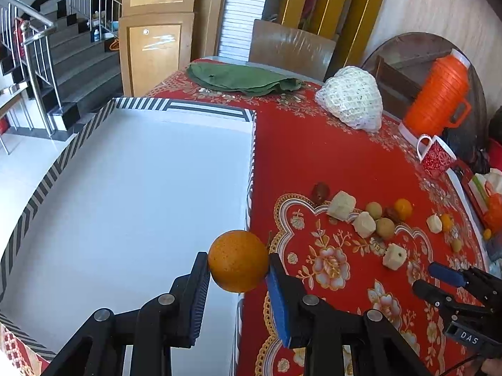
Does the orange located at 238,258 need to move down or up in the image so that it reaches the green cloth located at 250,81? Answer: Up.
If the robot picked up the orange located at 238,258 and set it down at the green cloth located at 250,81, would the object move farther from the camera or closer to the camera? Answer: Farther.
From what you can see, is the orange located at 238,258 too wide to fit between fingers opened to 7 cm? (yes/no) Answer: No.
